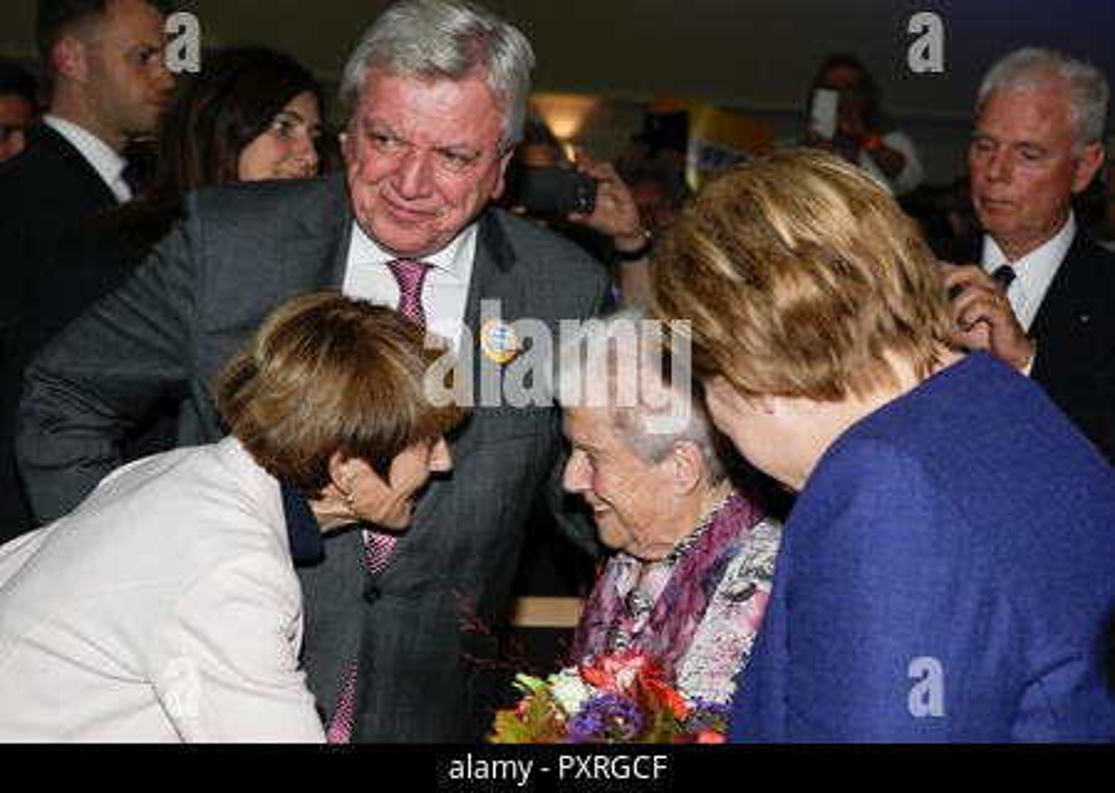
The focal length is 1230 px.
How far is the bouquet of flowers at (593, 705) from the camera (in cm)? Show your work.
Edges: (495, 713), (728, 713)
True span ~ 31.8 cm
Span in the image = 728 - 495 = 233 px
Depth = focal length * true span / span in the image = 1230 * 31.8 / 233 = 167.9 cm
